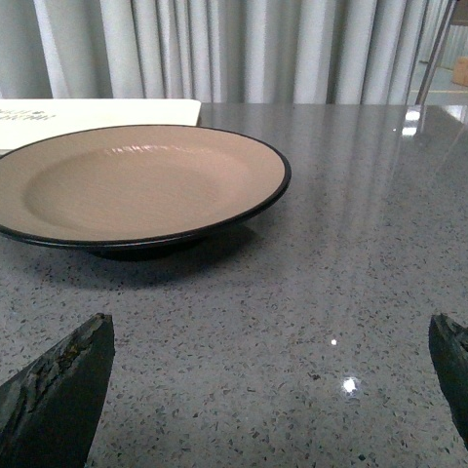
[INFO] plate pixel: 129,179
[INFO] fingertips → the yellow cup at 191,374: can't see any yellow cup
